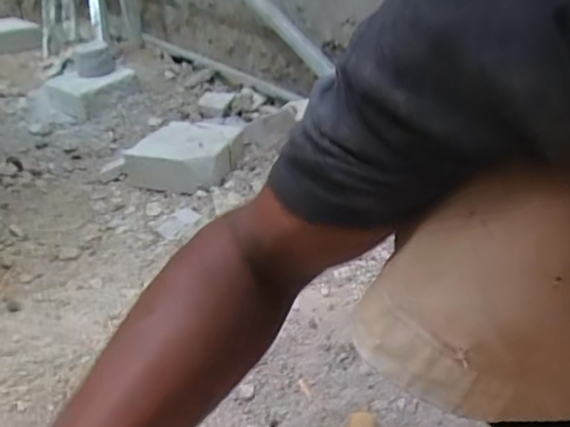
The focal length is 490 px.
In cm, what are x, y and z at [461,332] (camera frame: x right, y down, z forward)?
(7.4, 5.0, 20.4)

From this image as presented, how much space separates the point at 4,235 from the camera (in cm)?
80.7

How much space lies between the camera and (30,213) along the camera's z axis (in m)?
0.885

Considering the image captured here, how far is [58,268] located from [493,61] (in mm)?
748

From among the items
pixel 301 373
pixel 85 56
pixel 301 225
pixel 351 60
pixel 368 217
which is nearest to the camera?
pixel 351 60

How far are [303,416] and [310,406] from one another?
0.015 m

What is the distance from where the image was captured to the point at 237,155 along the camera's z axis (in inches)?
40.28

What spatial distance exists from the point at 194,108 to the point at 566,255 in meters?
1.198

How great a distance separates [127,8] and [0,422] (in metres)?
2.108

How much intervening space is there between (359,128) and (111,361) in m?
0.164

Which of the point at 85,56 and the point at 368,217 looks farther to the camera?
the point at 85,56

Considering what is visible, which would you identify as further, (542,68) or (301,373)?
(301,373)

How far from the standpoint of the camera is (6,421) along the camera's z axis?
54.3cm

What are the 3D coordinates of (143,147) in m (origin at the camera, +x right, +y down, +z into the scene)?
(-0.263, -0.123, 0.933)

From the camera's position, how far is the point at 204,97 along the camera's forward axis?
132.2 centimetres

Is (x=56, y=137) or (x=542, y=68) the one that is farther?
(x=56, y=137)

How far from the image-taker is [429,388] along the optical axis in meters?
0.219

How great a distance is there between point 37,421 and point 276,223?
1.439ft

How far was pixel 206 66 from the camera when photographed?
146.9 centimetres

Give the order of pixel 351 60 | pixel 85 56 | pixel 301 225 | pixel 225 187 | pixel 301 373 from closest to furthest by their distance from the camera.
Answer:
pixel 351 60, pixel 301 225, pixel 301 373, pixel 225 187, pixel 85 56

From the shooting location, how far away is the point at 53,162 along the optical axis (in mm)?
1046

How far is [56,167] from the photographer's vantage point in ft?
3.377

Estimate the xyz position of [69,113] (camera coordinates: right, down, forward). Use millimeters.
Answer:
(-534, -249, 1251)
